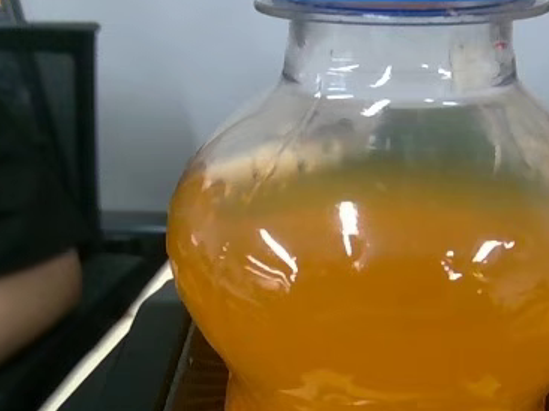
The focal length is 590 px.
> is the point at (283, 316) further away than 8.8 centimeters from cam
No
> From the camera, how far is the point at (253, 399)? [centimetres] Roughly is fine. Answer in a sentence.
It's about 7 centimeters away.
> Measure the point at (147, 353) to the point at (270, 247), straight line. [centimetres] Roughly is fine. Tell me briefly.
Roughly 2 centimeters in a straight line.
